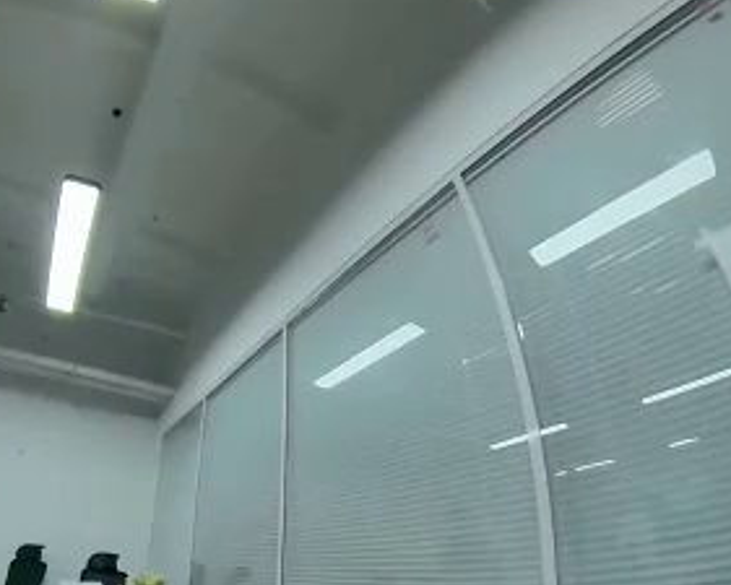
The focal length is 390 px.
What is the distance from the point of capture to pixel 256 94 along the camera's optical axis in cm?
234.4

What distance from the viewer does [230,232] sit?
3037 mm

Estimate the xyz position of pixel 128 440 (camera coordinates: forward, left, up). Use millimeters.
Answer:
(2942, 2104, -1248)

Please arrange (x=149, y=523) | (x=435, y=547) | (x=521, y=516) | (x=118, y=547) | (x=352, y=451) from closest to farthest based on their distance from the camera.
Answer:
(x=521, y=516) < (x=435, y=547) < (x=352, y=451) < (x=118, y=547) < (x=149, y=523)

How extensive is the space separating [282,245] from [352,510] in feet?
5.53

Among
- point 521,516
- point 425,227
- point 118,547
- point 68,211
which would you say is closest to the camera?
point 521,516

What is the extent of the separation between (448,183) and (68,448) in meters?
3.34

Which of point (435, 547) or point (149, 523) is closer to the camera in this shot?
point (435, 547)

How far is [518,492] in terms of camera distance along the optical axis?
87.3 centimetres

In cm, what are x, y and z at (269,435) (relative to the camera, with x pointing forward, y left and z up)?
(174.7, 43.2, -66.0)

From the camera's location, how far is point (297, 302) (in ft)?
6.67

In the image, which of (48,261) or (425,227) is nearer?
(425,227)

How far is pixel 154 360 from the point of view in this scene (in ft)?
11.66

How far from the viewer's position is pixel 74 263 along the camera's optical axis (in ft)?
6.58

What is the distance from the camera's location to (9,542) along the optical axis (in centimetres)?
172.4

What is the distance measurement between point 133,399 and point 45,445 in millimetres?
987

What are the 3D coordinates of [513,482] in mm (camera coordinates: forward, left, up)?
(898, -377, -415)

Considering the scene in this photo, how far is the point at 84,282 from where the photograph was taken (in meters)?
3.03

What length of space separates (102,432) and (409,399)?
9.888 feet

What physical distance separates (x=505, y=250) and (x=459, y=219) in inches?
9.66

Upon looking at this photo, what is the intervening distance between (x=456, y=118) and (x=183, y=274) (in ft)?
8.21

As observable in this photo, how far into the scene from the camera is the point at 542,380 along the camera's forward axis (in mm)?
981

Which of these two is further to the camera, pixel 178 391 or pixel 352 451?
pixel 178 391
